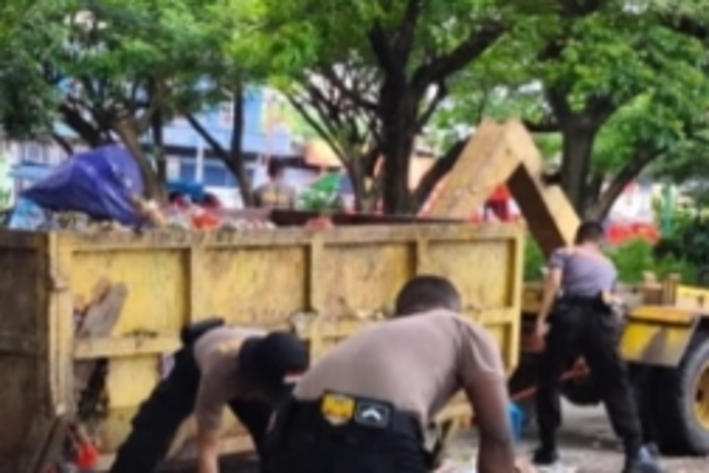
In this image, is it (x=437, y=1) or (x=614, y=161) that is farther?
(x=614, y=161)

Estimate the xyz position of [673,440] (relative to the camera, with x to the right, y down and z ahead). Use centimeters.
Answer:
(215, 137, 1145)

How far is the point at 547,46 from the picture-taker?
1755 cm

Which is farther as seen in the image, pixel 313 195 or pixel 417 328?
pixel 313 195

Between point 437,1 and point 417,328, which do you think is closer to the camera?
point 417,328

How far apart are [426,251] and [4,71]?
16.5m

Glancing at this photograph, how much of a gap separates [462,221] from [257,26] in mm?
9644

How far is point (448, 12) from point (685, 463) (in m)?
5.85

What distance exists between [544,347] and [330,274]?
2266 mm

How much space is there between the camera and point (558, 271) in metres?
10.5

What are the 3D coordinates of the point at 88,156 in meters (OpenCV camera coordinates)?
(-1.30, -0.39, 8.39)

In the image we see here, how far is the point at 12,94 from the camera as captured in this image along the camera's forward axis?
25.1 meters

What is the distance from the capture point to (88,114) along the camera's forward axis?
28081 millimetres

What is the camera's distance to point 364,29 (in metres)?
17.6

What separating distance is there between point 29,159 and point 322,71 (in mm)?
22067

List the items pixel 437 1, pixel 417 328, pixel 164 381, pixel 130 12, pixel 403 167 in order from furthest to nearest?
pixel 130 12
pixel 403 167
pixel 437 1
pixel 164 381
pixel 417 328

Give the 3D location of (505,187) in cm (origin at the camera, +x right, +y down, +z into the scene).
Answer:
(102, -33, 1157)

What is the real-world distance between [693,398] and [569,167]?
30.4 ft

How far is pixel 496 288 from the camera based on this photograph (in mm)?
10051

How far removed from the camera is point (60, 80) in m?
26.8

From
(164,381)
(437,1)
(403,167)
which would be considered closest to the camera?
(164,381)

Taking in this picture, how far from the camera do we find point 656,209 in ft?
111

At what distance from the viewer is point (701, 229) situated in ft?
75.8
